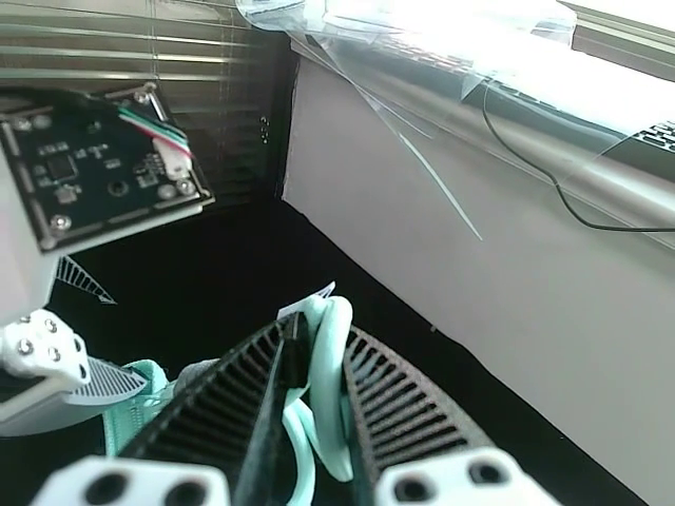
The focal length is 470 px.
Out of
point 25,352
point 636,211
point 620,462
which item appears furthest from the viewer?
point 620,462

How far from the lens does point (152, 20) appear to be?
544mm

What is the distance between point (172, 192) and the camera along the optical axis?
0.116m

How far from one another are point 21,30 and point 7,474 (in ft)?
1.366

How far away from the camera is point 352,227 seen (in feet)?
2.184

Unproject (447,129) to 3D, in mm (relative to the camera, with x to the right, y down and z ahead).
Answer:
(92, -115, 440)

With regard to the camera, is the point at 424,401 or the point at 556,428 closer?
the point at 424,401

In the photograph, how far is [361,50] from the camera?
0.475 metres

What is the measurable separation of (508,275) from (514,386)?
131 millimetres

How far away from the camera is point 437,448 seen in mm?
85

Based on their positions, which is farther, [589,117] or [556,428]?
[556,428]

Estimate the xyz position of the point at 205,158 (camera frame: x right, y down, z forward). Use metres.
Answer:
(-0.208, -0.137, 0.692)

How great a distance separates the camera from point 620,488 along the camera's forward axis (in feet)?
1.492

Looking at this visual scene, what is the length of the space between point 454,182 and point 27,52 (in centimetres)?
46.2

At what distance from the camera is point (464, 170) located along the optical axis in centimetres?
49.0

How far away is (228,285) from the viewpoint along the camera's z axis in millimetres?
602

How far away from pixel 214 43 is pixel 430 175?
1.064 ft

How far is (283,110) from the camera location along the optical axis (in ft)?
2.261

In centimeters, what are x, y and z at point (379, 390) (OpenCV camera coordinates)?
(0.7, 2.9, 10.2)

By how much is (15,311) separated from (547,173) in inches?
14.47

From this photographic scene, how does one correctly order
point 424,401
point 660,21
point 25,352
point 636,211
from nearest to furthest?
1. point 424,401
2. point 25,352
3. point 636,211
4. point 660,21

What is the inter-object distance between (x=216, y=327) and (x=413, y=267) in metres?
0.247

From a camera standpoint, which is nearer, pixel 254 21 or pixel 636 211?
pixel 636 211
